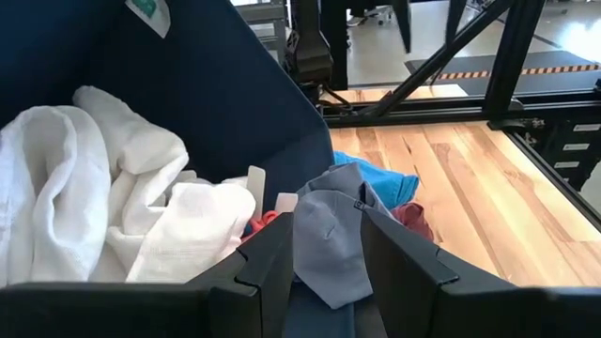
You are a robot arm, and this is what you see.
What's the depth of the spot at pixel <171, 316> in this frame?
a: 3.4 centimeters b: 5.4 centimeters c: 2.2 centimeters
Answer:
a
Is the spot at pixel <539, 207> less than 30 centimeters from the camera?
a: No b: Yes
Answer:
a
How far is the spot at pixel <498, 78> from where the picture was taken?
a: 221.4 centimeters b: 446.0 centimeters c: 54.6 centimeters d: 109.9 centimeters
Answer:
c
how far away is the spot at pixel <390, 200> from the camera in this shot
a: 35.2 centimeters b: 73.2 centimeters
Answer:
a
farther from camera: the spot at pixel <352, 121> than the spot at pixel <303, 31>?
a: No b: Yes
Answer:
b
